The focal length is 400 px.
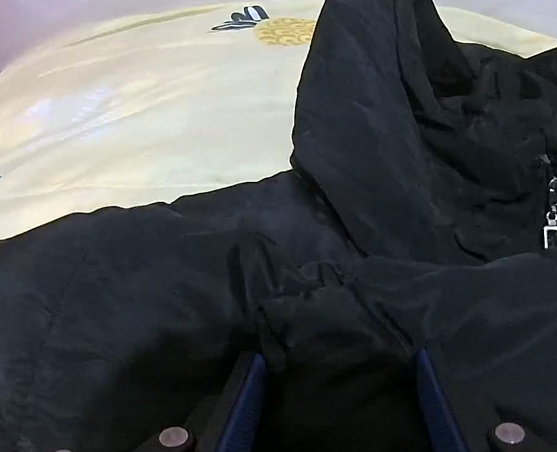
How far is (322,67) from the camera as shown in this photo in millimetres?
202

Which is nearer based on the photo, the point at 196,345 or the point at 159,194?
the point at 196,345

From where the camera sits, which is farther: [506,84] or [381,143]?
[506,84]

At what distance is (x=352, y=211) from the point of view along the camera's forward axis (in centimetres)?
15.7

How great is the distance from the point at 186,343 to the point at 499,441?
8.8 centimetres

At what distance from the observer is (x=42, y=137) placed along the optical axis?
29.9cm

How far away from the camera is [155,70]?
1.232ft

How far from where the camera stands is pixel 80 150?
0.920 ft

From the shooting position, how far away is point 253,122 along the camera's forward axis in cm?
29.5

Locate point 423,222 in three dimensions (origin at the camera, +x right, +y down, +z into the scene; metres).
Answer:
(0.060, -0.002, 0.157)

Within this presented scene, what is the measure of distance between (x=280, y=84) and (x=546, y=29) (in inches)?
19.35

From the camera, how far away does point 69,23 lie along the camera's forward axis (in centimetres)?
54.6

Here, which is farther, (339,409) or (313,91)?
(313,91)

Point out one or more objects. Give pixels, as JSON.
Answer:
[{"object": "jacket", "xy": [476, 323]}]

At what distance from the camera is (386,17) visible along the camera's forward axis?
0.206 m

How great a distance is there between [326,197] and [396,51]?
10.3cm

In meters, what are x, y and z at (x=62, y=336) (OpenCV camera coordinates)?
(-0.073, 0.034, 0.115)

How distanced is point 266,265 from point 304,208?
0.140 feet
